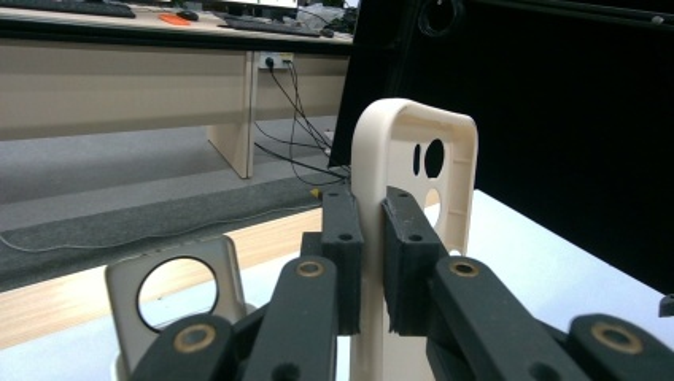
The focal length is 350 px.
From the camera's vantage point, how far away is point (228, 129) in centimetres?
188.4

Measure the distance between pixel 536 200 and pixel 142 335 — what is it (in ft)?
4.00

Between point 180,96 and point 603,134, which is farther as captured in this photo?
point 180,96

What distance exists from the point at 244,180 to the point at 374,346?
6.089ft

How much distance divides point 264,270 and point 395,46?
48.69 inches

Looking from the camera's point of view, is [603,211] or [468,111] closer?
[603,211]

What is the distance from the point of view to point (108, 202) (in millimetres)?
1561

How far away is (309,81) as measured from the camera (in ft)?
5.70

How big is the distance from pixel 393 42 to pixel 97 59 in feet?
3.71

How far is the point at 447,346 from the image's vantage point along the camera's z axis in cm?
6.8

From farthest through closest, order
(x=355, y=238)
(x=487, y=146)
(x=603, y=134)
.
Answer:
(x=487, y=146)
(x=603, y=134)
(x=355, y=238)

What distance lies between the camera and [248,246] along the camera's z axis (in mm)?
485

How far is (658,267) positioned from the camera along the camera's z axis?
909 millimetres

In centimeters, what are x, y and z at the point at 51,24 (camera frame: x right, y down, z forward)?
(-65.3, -38.1, 78.5)

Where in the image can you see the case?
(414, 159)

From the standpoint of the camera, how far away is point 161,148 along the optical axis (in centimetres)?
205.6

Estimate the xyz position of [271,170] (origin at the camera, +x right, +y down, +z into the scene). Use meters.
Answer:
(-0.381, -0.117, 2.005)

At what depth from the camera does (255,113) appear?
1698 millimetres
